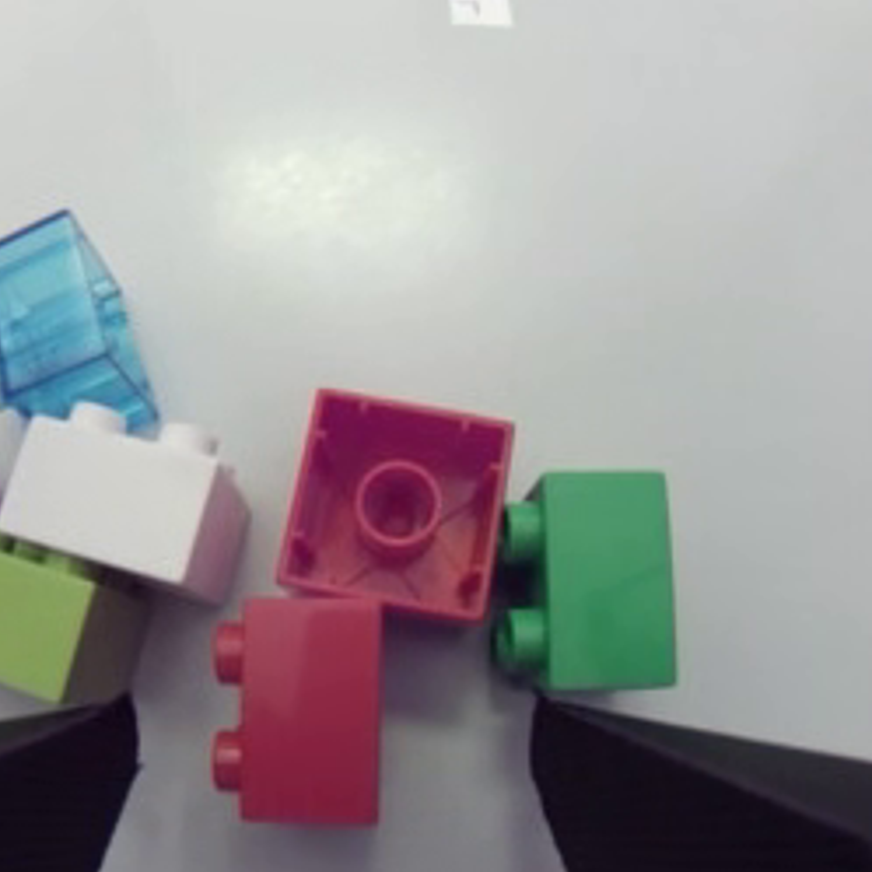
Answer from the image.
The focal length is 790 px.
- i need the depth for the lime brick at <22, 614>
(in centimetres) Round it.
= 11
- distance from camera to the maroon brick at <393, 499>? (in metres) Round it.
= 0.13
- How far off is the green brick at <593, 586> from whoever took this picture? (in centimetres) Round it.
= 11
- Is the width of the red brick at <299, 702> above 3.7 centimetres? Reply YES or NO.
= NO
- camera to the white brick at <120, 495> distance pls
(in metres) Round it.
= 0.11
